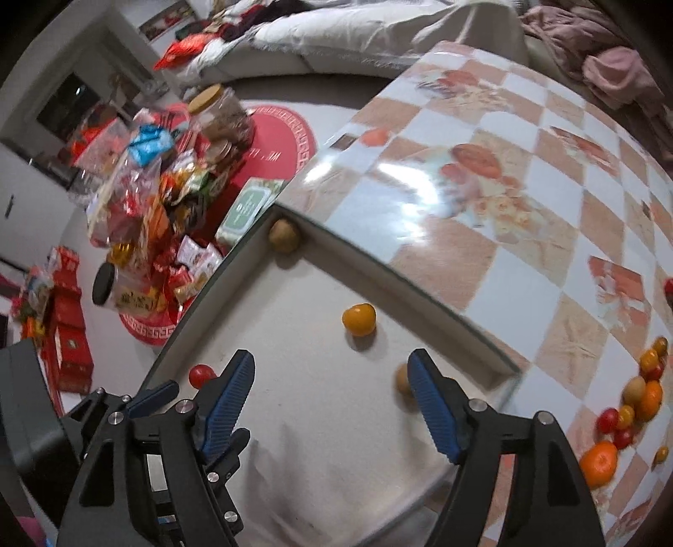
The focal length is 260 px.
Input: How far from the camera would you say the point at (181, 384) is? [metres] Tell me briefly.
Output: The camera is separated from the point at (181, 384) by 0.202 m.
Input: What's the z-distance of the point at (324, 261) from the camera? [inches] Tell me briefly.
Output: Seen from the camera, the point at (324, 261) lies at a depth of 7.9 in.
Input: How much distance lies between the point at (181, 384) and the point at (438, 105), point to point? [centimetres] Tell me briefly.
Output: distance from the point at (181, 384) to the point at (438, 105) is roughly 39.7 cm
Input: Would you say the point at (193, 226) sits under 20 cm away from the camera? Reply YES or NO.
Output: NO
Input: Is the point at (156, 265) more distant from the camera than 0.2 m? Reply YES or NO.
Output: YES
